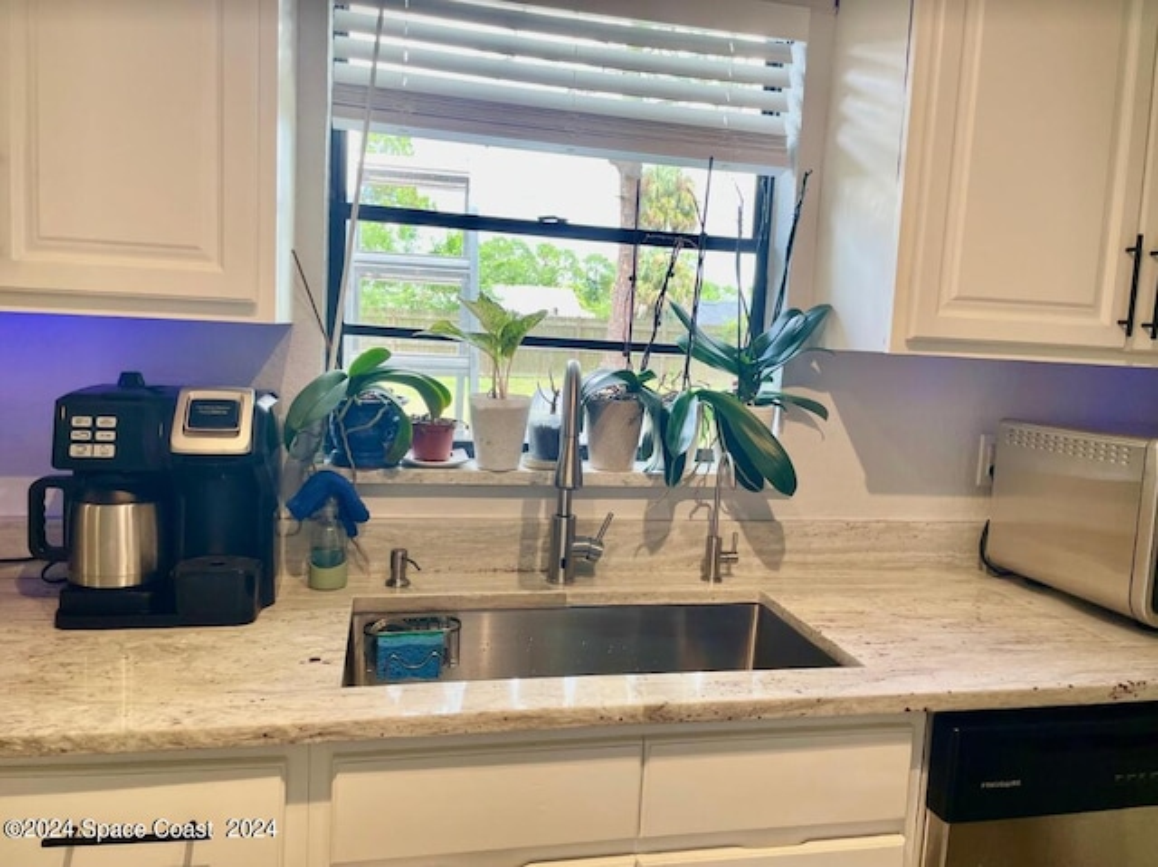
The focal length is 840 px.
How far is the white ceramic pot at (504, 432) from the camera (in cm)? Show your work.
Endpoints: (500, 397), (500, 472)
Real size: about 15.2 cm
Apparent size = 472 - 397 = 75 px
Depth = focal length * real size / apparent size = 840 * 15.2 / 75 = 170.2 cm
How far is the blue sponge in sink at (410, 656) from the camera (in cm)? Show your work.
Endpoints: (374, 656), (445, 656)
Real size: about 12.8 cm
Apparent size = 445 - 374 = 71 px
Depth = focal length * real size / apparent size = 840 * 12.8 / 71 = 151.4 cm
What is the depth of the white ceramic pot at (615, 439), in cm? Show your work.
Endpoints: (615, 398), (615, 473)
Real size: about 16.0 cm
Apparent size = 473 - 398 = 75 px
Depth = focal length * real size / apparent size = 840 * 16.0 / 75 = 179.2 cm
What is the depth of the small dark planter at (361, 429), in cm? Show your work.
Endpoints: (326, 448), (406, 448)
Real size: about 15.7 cm
Apparent size = 406 - 326 = 80 px
Depth = focal length * real size / apparent size = 840 * 15.7 / 80 = 164.8 cm
